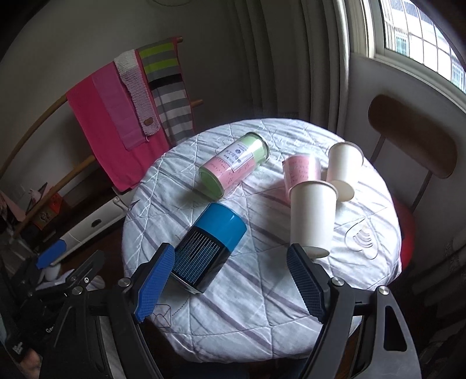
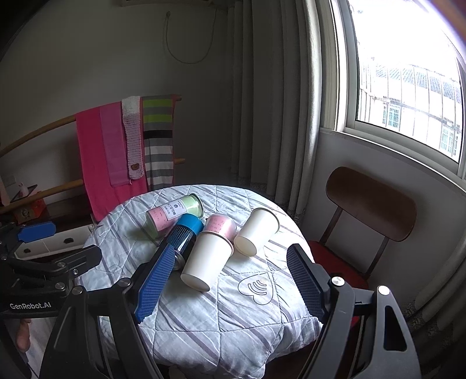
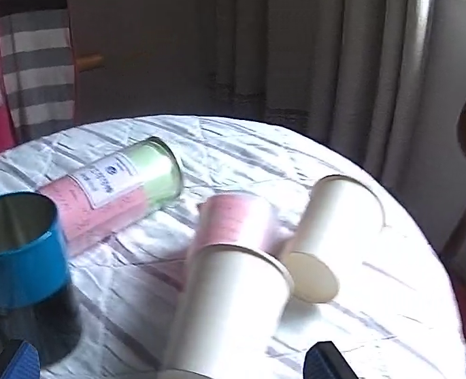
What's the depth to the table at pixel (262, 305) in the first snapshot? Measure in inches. 7.5 inches
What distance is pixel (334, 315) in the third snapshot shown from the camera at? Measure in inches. 11.8 inches
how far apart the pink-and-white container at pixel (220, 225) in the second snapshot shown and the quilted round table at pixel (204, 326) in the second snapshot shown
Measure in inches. 7.6 inches
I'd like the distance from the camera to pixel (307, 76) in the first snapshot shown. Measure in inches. 26.7 inches
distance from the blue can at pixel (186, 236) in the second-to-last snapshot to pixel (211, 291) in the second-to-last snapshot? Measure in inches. 4.4 inches
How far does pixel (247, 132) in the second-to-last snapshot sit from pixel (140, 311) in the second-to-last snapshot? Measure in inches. 49.4 inches
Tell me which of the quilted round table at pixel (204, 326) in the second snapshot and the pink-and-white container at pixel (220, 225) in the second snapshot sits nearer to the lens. the quilted round table
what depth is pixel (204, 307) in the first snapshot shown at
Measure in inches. 7.9 inches
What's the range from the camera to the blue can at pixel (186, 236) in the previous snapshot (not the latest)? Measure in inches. 12.6 inches
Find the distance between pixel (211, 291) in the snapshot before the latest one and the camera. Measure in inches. 10.5 inches
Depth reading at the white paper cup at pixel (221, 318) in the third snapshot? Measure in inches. 9.0 inches
